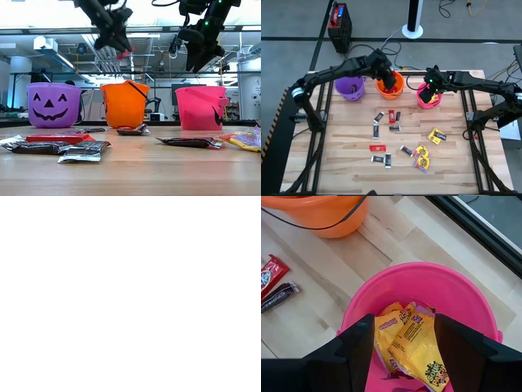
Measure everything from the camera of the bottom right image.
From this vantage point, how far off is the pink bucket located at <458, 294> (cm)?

18.9

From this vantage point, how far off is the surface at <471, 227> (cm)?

29.3

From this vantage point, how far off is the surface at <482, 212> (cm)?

124.6

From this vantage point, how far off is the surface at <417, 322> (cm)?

22.3

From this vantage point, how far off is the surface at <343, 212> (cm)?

20.2

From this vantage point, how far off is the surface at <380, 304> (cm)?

24.3

